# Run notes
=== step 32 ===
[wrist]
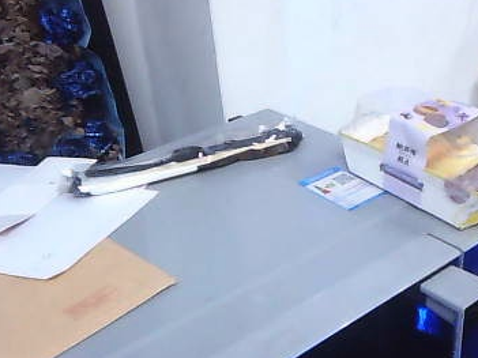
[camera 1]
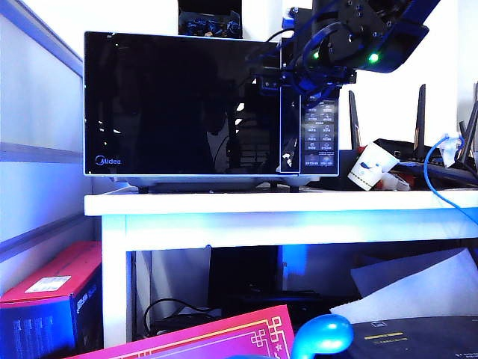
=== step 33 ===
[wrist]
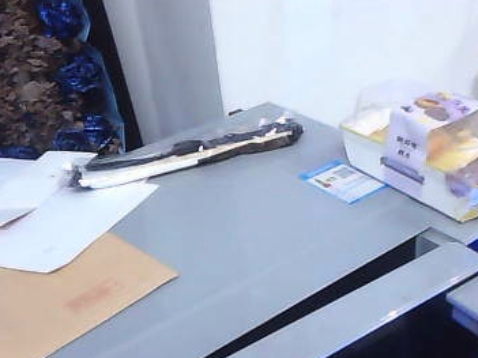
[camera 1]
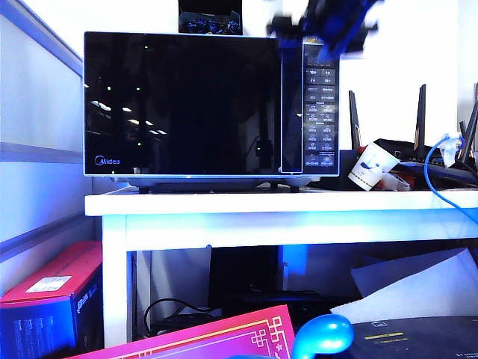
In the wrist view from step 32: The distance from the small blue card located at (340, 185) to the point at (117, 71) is 0.35 m.
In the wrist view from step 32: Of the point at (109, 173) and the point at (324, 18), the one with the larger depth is the point at (324, 18).
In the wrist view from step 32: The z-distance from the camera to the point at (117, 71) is 0.74 m.
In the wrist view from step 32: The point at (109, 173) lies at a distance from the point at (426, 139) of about 0.28 m.
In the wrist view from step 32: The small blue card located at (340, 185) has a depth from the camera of 0.51 m.
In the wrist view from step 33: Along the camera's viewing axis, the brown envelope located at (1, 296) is 0.41 m out.
